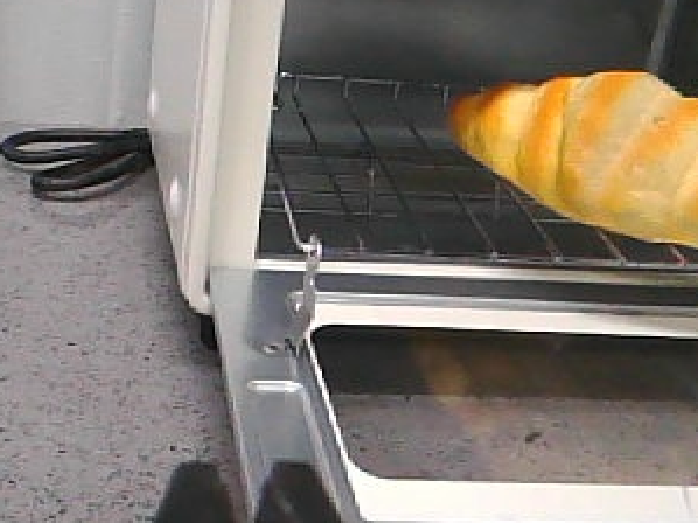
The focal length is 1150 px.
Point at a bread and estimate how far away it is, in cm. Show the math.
Position in the image: (633, 159)
Opposite edges: (639, 236), (682, 96)
Size in pixels = √((682 - 639)² + (236 - 96)²) = 146 px
Actual size ≈ 5.4 cm
Distance = focal length × actual size / size in pixels = 1150 × 5.4 / 146 = 42.5 cm
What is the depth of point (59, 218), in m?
0.568
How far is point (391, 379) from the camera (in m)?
0.452
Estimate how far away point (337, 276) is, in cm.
43.7
